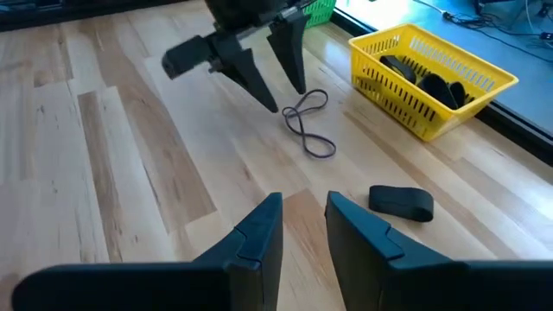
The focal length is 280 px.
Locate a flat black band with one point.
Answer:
(400,201)

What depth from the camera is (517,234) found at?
239 mm

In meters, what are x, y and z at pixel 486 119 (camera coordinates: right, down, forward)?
(0.241, -0.043, 0.330)

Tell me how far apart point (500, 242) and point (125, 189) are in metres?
0.328

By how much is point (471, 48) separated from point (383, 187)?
2.573 metres

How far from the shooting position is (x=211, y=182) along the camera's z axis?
0.859 ft

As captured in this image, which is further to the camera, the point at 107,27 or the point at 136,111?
the point at 107,27

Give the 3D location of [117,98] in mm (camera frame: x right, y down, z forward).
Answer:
(-198, -70, 336)

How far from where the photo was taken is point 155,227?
0.230m

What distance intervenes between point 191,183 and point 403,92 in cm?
23.3

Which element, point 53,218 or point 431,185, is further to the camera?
point 431,185

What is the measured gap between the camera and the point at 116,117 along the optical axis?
31.5cm

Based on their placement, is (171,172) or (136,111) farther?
(136,111)

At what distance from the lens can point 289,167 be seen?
0.277 meters

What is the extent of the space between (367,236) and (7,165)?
0.343m

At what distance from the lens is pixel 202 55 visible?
0.233 metres

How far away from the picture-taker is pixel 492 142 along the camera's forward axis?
1.026ft

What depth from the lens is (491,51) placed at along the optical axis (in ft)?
7.166
